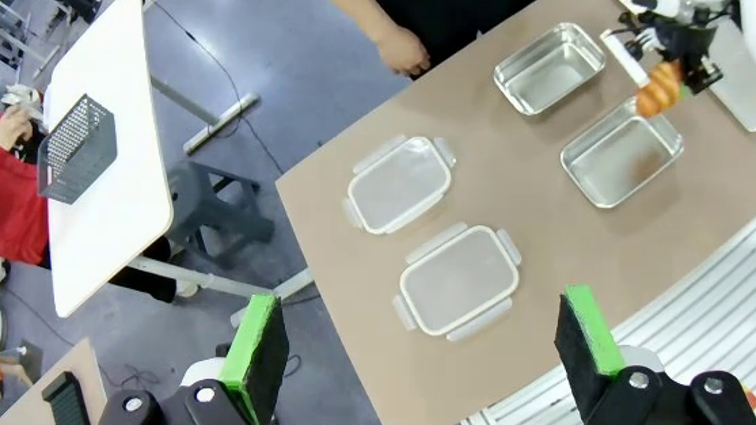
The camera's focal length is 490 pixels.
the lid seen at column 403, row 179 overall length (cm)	22
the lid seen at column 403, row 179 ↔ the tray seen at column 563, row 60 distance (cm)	38
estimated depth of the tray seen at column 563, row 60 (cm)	89
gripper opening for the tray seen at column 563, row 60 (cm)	11
